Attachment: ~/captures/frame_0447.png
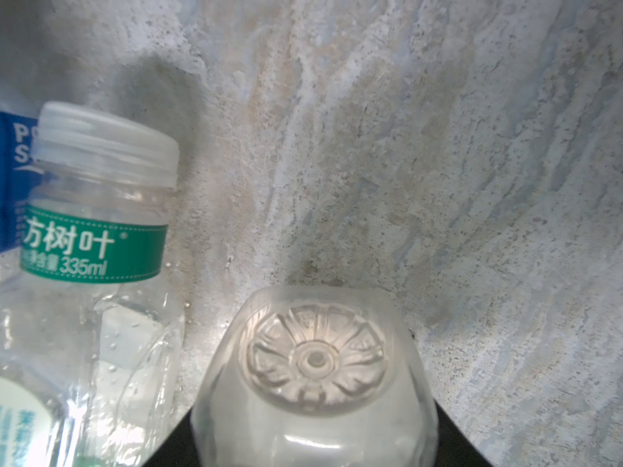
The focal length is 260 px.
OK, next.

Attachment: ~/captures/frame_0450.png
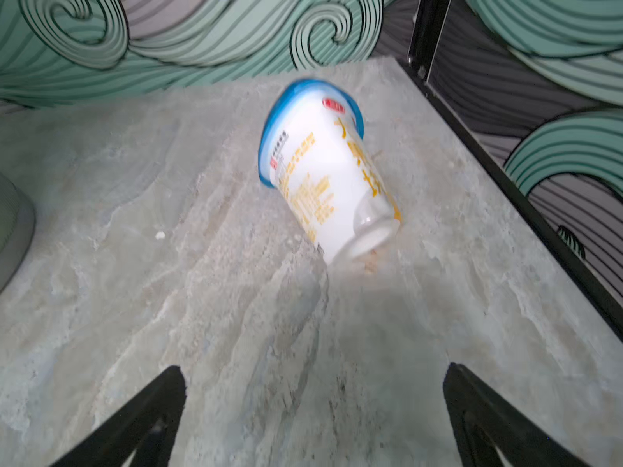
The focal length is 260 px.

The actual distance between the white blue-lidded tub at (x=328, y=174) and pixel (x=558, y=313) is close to 182 millimetres.
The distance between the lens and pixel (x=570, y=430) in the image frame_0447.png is 122 millimetres.
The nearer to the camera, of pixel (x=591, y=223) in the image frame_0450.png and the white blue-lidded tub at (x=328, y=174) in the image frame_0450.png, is the white blue-lidded tub at (x=328, y=174) in the image frame_0450.png.
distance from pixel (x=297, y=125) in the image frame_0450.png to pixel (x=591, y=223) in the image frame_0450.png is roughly 280 millimetres
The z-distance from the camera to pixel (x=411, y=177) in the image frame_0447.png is 108 millimetres.
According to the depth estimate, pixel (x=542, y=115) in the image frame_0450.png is 266 millimetres from the camera.
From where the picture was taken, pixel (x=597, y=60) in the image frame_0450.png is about 213 millimetres away.
